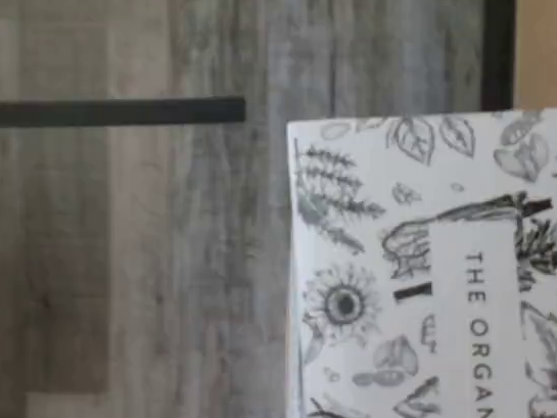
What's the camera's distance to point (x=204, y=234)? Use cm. Estimated at 45.3 centimeters.
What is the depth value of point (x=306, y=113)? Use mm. Point (x=306, y=113) sits about 448 millimeters away.
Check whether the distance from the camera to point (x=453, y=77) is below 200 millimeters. no
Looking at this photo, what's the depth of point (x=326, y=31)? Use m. I'd estimate 0.447 meters.
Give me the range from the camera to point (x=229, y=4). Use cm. The depth is 45.0 centimeters.
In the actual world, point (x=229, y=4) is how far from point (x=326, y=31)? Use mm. 73 millimeters
